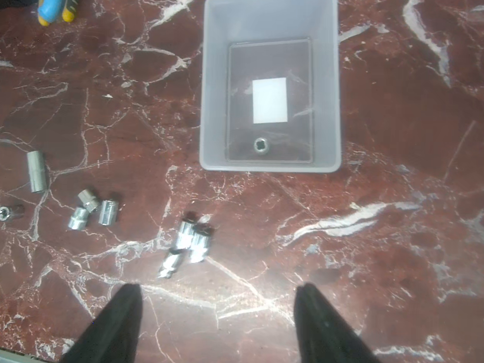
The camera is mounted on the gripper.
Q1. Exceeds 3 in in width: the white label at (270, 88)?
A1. Nope.

